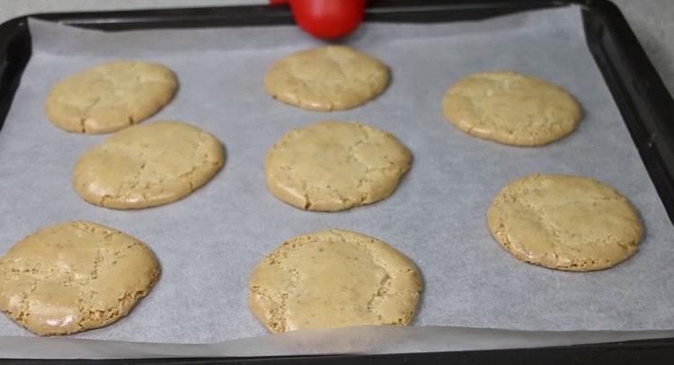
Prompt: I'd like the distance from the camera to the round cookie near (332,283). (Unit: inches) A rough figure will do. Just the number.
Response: 25

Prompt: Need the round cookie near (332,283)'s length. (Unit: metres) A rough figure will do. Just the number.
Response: 0.09

